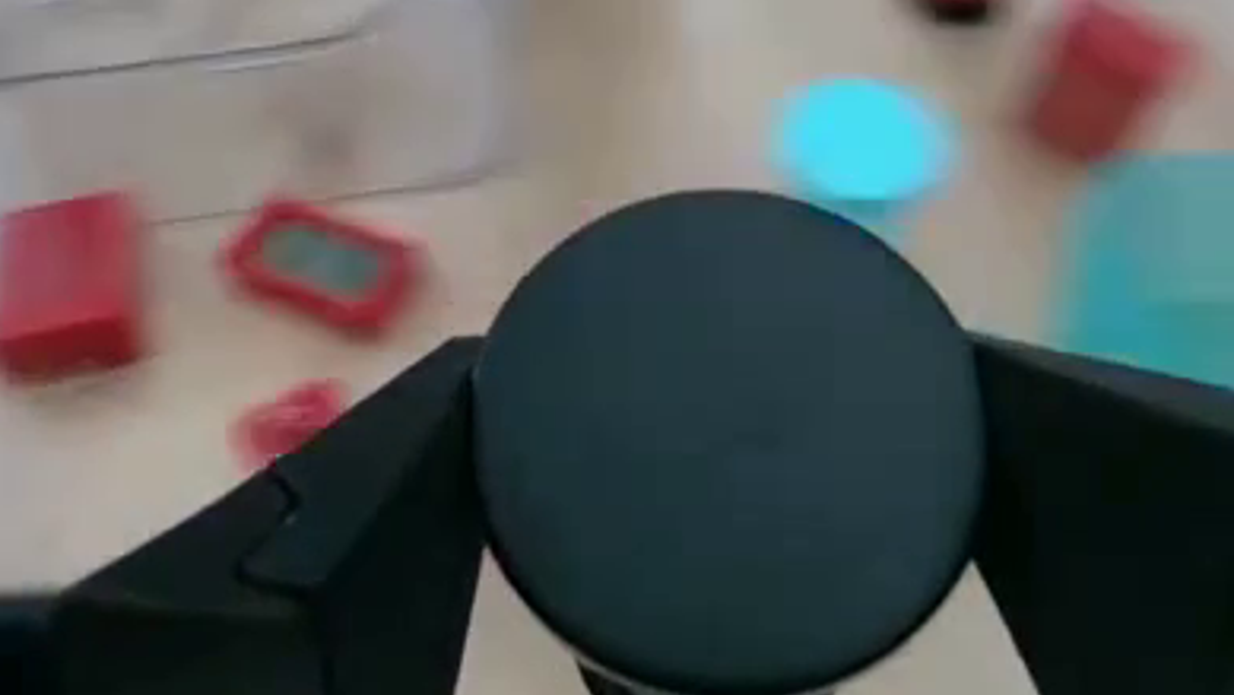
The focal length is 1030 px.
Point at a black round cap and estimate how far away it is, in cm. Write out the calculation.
Location: (724, 388)
Opposite edges: (549, 252), (896, 645)
Size in pixels = √((896 − 549)² + (645 − 252)²) = 524 px
True size ≈ 4.4 cm
Distance = focal length × true size / size in pixels = 1030 × 4.4 / 524 = 8.6 cm
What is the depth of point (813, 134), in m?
0.279
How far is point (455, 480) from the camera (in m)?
0.086
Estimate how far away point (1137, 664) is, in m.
0.071
